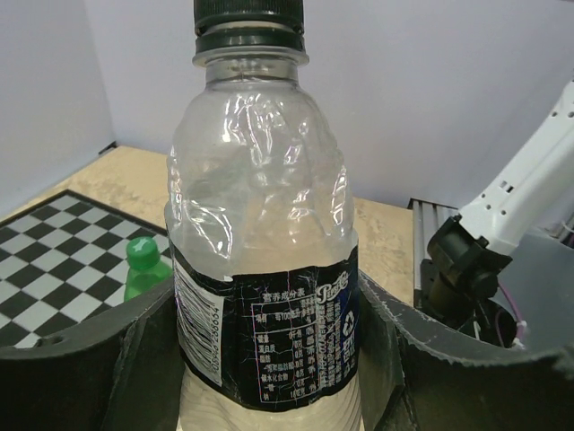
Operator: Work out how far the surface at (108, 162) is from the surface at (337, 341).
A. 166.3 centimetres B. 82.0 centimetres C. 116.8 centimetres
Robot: B
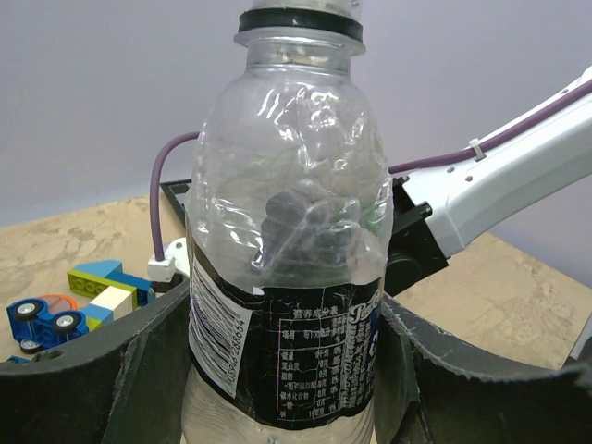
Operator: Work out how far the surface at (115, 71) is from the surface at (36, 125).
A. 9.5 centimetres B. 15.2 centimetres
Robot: B
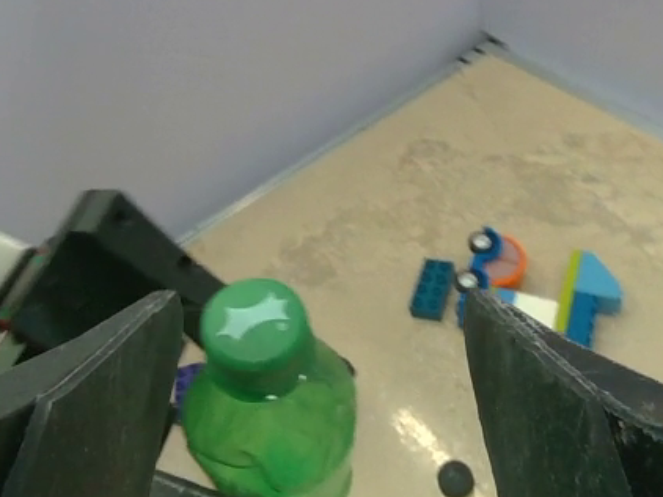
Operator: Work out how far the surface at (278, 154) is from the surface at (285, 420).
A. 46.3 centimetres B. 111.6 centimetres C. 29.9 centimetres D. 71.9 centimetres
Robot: D
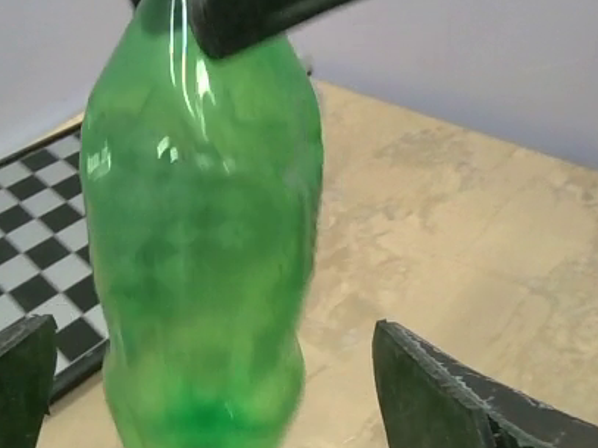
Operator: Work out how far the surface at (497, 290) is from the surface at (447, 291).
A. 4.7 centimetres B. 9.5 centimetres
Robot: A
